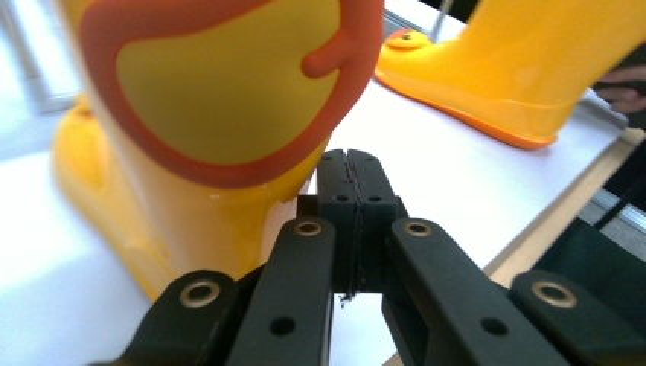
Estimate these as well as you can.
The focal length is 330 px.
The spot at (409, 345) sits 7.2 centimetres from the camera.
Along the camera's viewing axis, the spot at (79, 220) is 18.8 centimetres out.
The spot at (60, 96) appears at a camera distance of 24.5 centimetres.
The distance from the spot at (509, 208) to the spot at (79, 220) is 29.9 centimetres.
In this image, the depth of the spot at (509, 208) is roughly 26.5 centimetres.
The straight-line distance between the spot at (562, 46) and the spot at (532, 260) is 18.2 centimetres.
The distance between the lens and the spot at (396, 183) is 26.0 centimetres.
